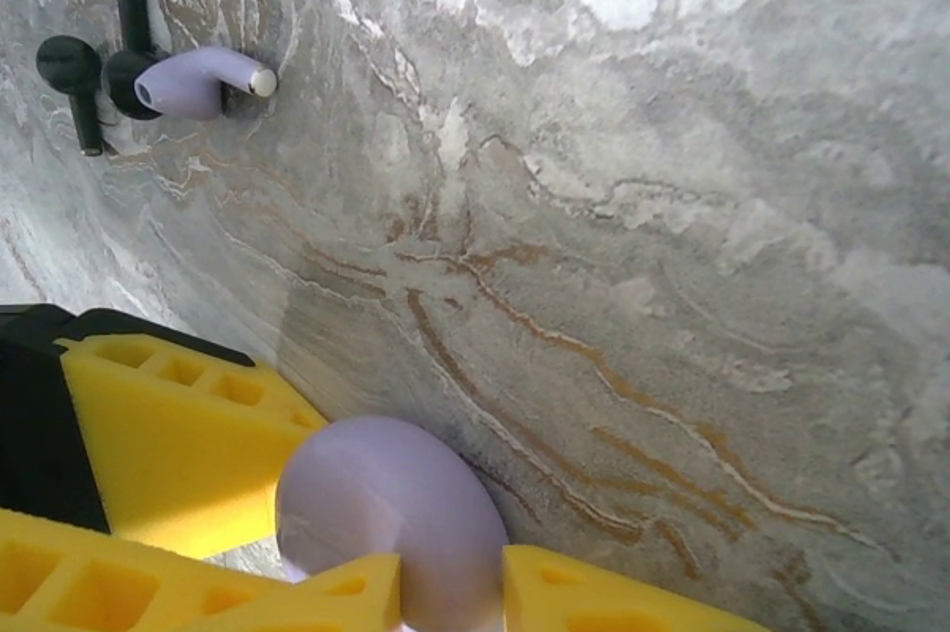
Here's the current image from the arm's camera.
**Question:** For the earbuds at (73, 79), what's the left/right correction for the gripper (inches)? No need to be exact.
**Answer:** 4 in left

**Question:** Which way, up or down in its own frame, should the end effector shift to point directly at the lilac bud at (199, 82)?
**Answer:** Up

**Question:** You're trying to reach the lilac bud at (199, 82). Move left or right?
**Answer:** Left

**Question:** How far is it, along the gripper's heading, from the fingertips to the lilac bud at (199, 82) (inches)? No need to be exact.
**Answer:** Approx. 3 in

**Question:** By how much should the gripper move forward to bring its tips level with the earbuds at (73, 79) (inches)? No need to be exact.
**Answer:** Approx. 5 in

